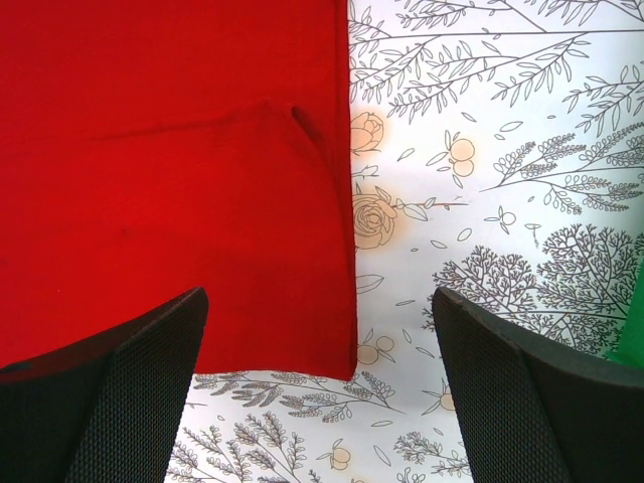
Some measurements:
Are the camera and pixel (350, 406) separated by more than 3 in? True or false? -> True.
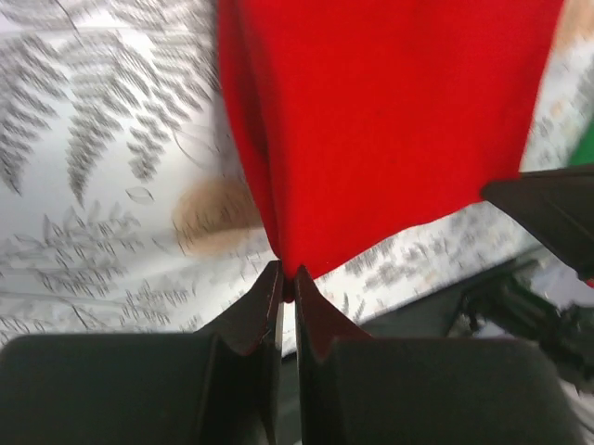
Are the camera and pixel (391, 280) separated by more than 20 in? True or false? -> False.
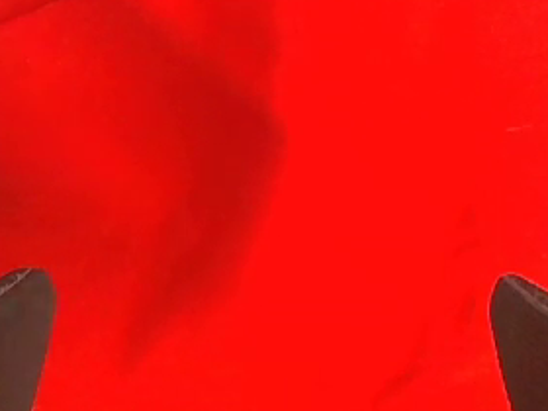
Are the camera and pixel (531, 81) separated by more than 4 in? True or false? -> True.
